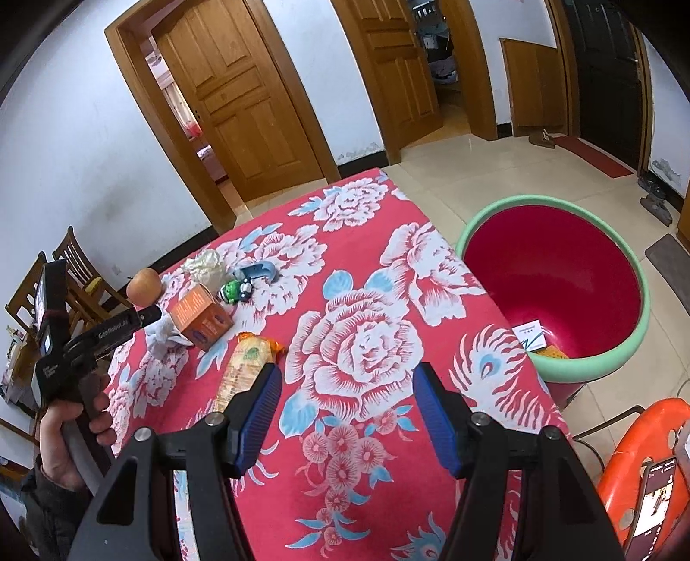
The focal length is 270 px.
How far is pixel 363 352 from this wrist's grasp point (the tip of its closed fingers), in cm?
7.2

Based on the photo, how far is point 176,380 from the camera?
244 millimetres

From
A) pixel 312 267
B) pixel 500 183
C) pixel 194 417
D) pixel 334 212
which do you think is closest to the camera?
pixel 194 417

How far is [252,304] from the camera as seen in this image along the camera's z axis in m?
0.281

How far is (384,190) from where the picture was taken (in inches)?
13.86

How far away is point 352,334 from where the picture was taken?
0.214m

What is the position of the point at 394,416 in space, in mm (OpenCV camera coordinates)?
(32, 76, 159)

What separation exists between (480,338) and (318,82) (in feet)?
5.535

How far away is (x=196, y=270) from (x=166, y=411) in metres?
0.164

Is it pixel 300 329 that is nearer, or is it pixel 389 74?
pixel 300 329

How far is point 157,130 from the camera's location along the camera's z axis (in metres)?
1.105

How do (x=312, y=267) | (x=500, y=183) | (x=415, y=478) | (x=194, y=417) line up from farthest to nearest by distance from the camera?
(x=500, y=183)
(x=312, y=267)
(x=194, y=417)
(x=415, y=478)

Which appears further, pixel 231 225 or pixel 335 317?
pixel 231 225

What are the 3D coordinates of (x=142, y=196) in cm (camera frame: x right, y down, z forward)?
(-146.0, -74.3, 138.4)

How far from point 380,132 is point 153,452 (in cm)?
187.1

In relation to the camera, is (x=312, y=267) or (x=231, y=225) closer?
(x=312, y=267)

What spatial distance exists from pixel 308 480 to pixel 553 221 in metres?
0.398

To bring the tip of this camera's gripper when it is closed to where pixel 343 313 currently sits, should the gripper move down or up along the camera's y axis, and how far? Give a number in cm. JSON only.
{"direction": "up", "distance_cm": 2.5}

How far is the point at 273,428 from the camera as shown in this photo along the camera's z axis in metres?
0.179

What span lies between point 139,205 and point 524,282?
7.207ft

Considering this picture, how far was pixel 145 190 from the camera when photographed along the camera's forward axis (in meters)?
1.363

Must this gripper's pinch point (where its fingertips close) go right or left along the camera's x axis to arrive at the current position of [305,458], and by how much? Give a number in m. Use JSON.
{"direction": "left", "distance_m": 0.028}

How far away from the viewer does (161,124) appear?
42.90 inches

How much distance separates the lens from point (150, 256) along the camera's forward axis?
5.686 ft

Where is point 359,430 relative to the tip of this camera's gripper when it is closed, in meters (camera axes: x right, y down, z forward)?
(0.008, 0.049, 0.031)

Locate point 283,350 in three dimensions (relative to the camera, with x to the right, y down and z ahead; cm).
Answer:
(-5.4, 4.4, 22.3)

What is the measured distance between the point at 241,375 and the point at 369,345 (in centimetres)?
10.3
